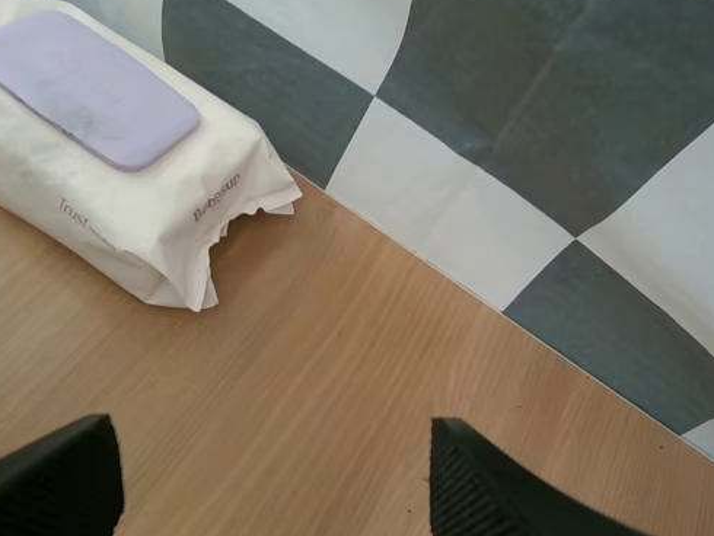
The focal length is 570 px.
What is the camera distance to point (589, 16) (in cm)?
25.6

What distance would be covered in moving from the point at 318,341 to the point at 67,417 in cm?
14.8

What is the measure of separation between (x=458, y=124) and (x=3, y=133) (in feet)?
0.814

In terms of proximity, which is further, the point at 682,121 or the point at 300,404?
the point at 300,404

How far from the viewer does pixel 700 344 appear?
13.53 inches

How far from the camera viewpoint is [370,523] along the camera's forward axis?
0.310m

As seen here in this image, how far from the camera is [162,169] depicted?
297 millimetres

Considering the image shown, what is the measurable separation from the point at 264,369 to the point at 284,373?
0.041ft

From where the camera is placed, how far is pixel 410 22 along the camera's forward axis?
0.312 metres

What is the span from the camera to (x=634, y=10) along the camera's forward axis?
0.803 feet

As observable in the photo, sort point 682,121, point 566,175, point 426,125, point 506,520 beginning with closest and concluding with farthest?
point 506,520
point 682,121
point 566,175
point 426,125

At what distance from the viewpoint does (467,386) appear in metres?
0.374

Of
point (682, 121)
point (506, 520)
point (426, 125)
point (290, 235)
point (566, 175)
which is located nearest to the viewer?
point (506, 520)

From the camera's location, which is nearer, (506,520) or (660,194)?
(506,520)

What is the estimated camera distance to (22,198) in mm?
297

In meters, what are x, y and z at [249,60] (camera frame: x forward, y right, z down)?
(0.384, -0.073, -0.140)

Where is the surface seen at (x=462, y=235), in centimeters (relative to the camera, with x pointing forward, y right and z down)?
(39.5, 7.3, -2.2)

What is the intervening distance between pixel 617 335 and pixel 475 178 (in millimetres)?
143

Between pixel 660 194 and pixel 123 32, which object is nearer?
pixel 660 194

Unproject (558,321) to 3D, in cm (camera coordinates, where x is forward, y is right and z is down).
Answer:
(39.8, 14.1, 3.8)

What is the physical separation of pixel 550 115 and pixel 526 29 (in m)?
0.047

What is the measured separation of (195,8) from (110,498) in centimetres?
35.0

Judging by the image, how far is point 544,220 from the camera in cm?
35.3
